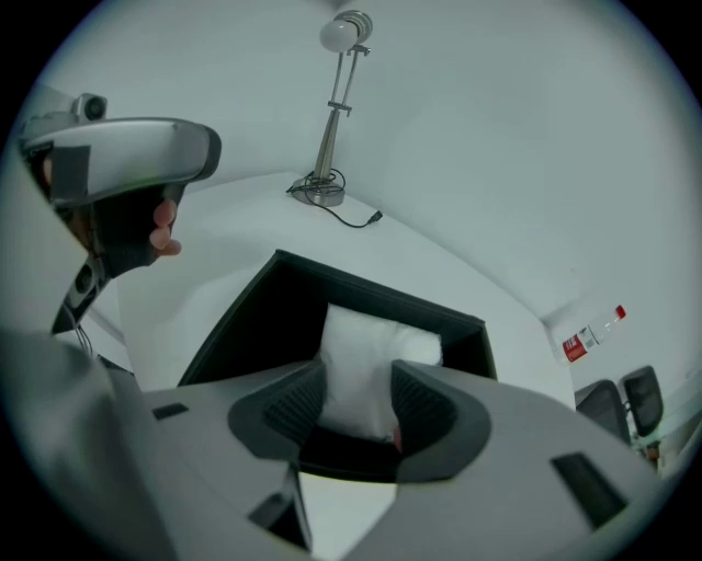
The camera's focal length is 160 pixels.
### nearer the camera? the spot at [387, 305] or the spot at [315, 371]
The spot at [315, 371]

### Could you check which is nearer to the camera, the spot at [346, 342] or the spot at [200, 268]?
The spot at [346, 342]

### how far the spot at [200, 268] from the spot at [299, 198]
Use centimetres.
29.1 cm

### Tell me the distance between the camera and the spot at [299, 198]. Use centimetres.
39.2 cm

### Any idea how far the spot at [398, 248] is from the spot at [387, 305], in centimetres?
25.7 cm

### how far between the spot at [388, 245] and the spot at [315, 371]
Use centimetres.
30.8 cm

